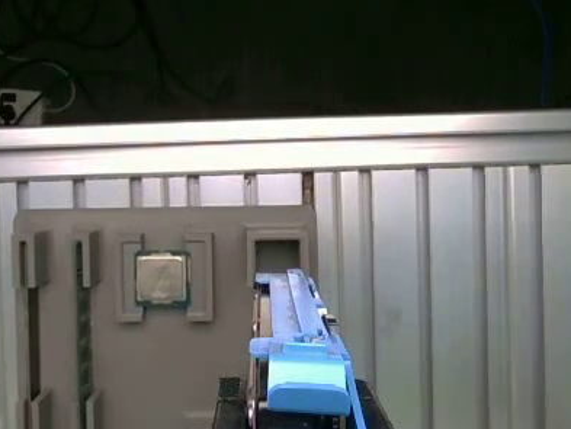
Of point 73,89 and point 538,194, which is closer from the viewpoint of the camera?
point 538,194

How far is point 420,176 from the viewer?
0.41 m

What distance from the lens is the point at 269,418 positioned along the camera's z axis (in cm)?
12.7

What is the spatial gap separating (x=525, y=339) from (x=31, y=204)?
1.184ft

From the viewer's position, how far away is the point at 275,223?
387 millimetres

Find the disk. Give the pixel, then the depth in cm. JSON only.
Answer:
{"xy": [302, 371], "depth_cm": 13.2}

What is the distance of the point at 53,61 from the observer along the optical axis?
1208 mm

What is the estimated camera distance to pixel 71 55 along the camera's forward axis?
120.8cm

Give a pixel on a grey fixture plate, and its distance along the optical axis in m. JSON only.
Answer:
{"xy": [61, 335], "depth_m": 0.392}

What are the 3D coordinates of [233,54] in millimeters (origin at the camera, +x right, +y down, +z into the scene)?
(-113, -345, 1220)

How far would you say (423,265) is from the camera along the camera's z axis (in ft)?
1.35

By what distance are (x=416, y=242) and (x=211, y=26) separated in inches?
37.13

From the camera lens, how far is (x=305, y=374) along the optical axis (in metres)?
0.13

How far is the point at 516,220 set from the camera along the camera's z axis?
0.41 metres

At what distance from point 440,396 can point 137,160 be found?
27.1 cm

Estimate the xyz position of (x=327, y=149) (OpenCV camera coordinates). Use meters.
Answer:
(0.029, -0.046, 0.401)

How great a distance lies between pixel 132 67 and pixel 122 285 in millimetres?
933

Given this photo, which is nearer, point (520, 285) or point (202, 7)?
point (520, 285)

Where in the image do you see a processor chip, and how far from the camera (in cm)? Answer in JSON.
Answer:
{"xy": [163, 278], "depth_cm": 38.2}
